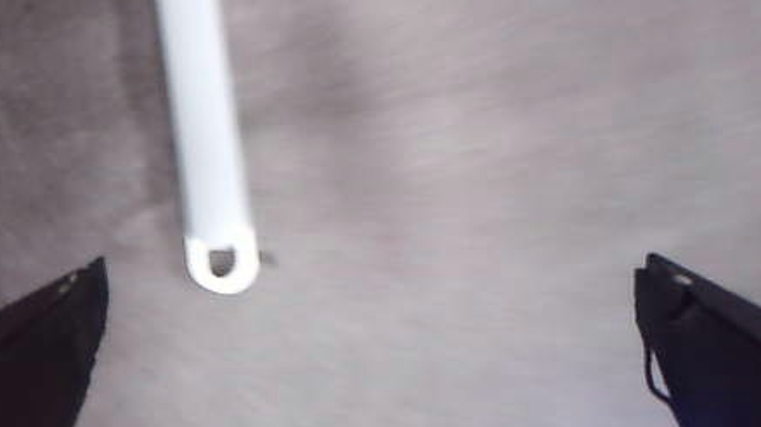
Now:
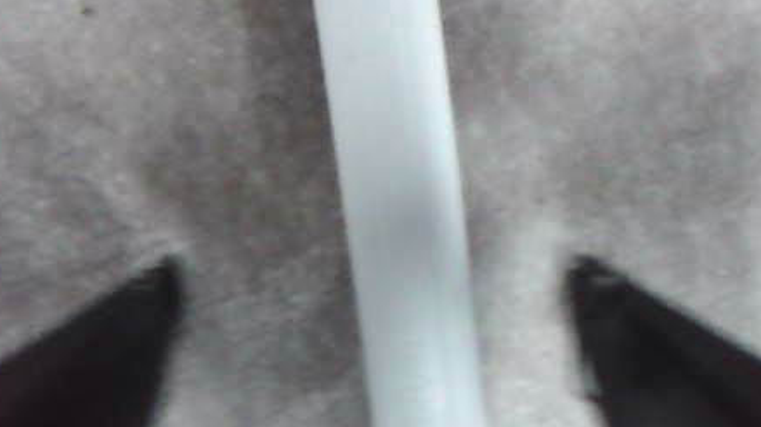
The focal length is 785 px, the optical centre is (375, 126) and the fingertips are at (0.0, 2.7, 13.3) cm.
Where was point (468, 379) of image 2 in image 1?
[237, 182]
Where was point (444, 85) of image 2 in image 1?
[220, 47]
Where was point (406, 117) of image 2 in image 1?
[205, 59]
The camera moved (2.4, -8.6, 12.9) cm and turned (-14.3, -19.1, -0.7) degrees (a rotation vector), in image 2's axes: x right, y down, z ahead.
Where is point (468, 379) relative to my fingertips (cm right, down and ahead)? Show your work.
Same point in image 1: (237, 182)
Lens distortion: small
Without the rotation = (237, 182) rotated by (14.3, 19.1, 0.7) degrees = (503, -17)
Disparity in y = -17 - 379 = -396 px
Pixels from centre = -17 - 126 = -143 px
Depth = (focal length · move down - pixels from centre · move ahead) / disparity = (785 · (-8.6) - (-143) · 12.9) / (-396) = (-6751 - (-1844.7)) / (-396) = -4906.3 / (-396) = 12.4 cm
Right of the camera = (x - centre x) · depth / focal length = (468 - 375) · 12.4 / 785 = 1.5 cm
Down from the camera = (y - centre y) · depth / focal length = (379 - 126) · 12.4 / 785 = 4.0 cm
Offset = (right, down, depth) - fingertips = (1.5, 4.0, 12.4) - (0.0, 2.7, 13.3) = (1.5, 1.3, -0.9) cm
Between the fingers? yes
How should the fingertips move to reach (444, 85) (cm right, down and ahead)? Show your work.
Same point in image 1: (220, 47)
Lens distortion: small
Without the rotation = (220, 47) rotated by (14.3, 19.1, 0.7) degrees = (487, -161)
Disparity in y = -161 - 85 = -246 px
Pixels from centre = -161 - 126 = -287 px
Depth = (focal length · move down - pixels from centre · move ahead) / disparity = (785 · (-8.6) - (-287) · 12.9) / (-246) = (-6751 - (-3702.3)) / (-246) = -3048.7 / (-246) = 12.4 cm
Right of the camera = (x - centre x) · depth / focal length = (444 - 375) · 12.4 / 785 = 1.1 cm
Down from the camera = (y - centre y) · depth / focal length = (85 - 126) · 12.4 / 785 = -0.6 cm
Offset = (right, down, depth) - fingertips = (1.1, -0.6, 12.4) - (0.0, 2.7, 13.3) = (1.1, -3.3, -0.9) cm
Between the fingers? no
